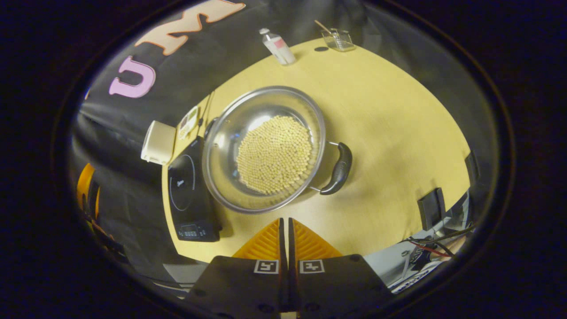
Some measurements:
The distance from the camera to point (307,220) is 0.246 meters.
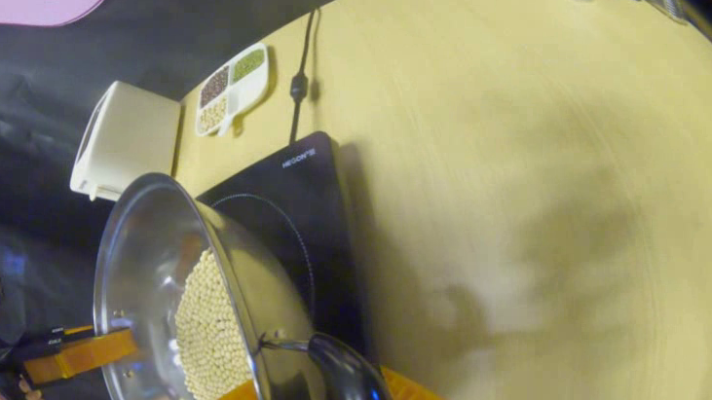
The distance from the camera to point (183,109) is 0.547 meters.
